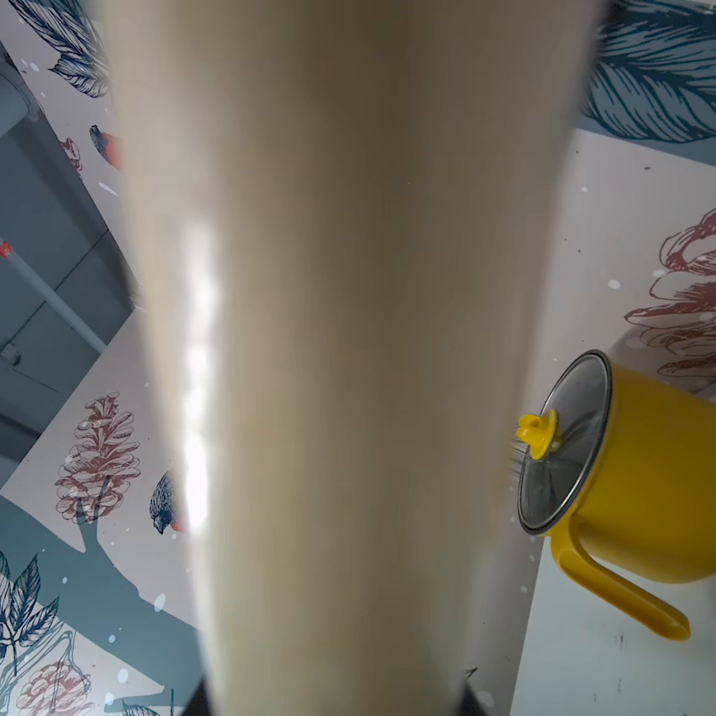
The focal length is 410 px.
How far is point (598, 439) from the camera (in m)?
0.320
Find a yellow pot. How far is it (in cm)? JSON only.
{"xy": [643, 465], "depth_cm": 31.4}
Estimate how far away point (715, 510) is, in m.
0.306
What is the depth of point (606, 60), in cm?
28.5
